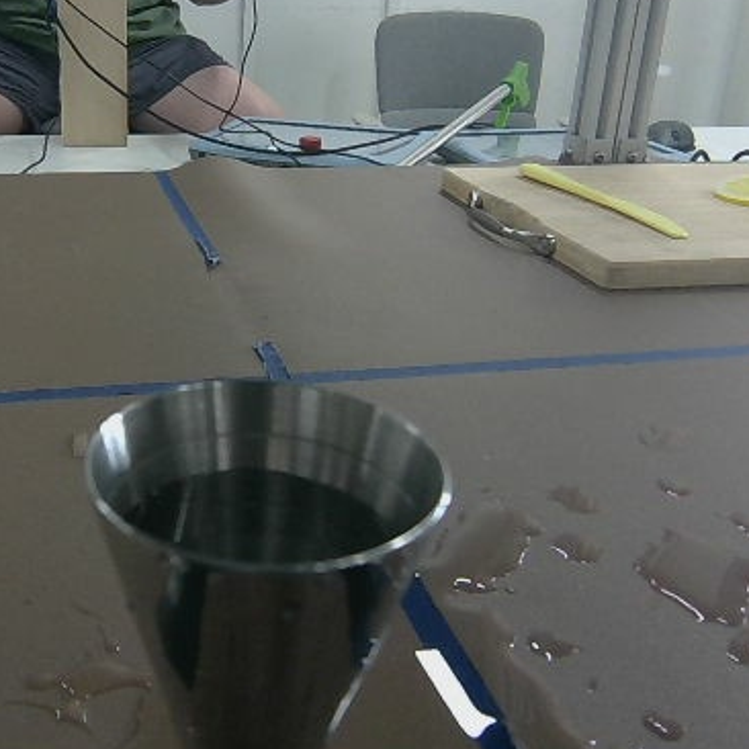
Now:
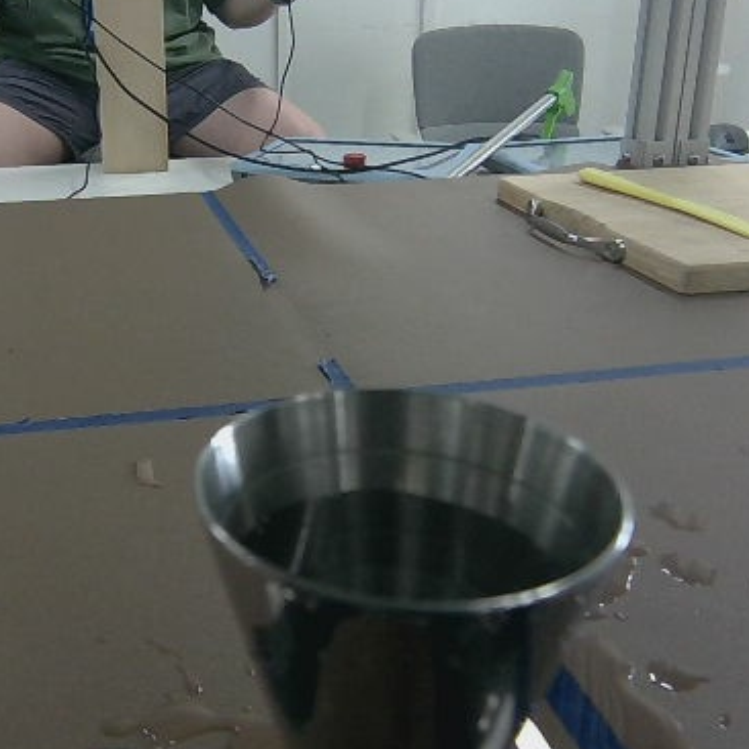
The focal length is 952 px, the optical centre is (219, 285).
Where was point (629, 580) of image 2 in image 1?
[521, 557]
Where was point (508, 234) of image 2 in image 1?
[448, 224]
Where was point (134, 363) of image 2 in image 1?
[76, 340]
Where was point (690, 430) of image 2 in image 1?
[596, 419]
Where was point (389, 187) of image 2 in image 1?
[339, 173]
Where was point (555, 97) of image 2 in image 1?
[510, 87]
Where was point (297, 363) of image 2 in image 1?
[234, 345]
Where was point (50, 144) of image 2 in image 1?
[9, 114]
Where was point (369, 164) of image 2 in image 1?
[325, 148]
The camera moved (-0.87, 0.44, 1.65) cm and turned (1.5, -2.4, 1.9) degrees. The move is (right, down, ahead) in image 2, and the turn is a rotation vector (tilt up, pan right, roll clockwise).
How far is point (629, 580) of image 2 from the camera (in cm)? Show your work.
In image 1: (521, 557)
Lens distortion: small
Corrected for the turn = (521, 557) rotated by (-1.5, 2.4, -1.9) degrees = (578, 577)
Shift in x = 578 - 629 = -51 px
Pixels from centre = 578 - 219 = 359 px
Depth = (focal length × move right - pixels from centre × move ahead) / shift = (952 × (-0.87) - 359 × 1.65) / (-51) = (-828.24 - 592.35) / (-51) = -1420.59 / (-51) = 27.9 cm
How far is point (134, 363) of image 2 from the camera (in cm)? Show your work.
In image 1: (76, 340)
Lens distortion: small
Corrected for the turn = (76, 340) rotated by (-1.5, 2.4, -1.9) degrees = (119, 369)
Shift in x = 119 - 134 = -15 px
Pixels from centre = 119 - 219 = -100 px
Depth = (focal length × move right - pixels from centre × move ahead) / shift = (952 × (-0.87) - (-100) × 1.65) / (-15) = (-828.24 - (-165)) / (-15) = -663.24 / (-15) = 44.2 cm
